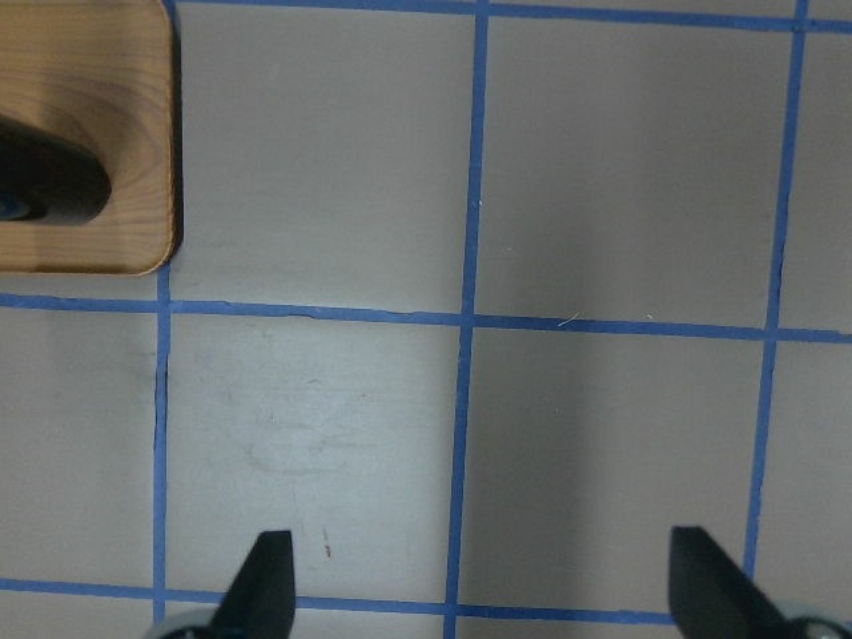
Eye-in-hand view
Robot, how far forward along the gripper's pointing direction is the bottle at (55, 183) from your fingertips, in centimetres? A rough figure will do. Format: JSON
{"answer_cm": 27}
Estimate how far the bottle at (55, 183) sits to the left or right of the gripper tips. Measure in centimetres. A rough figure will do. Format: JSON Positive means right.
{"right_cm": -26}
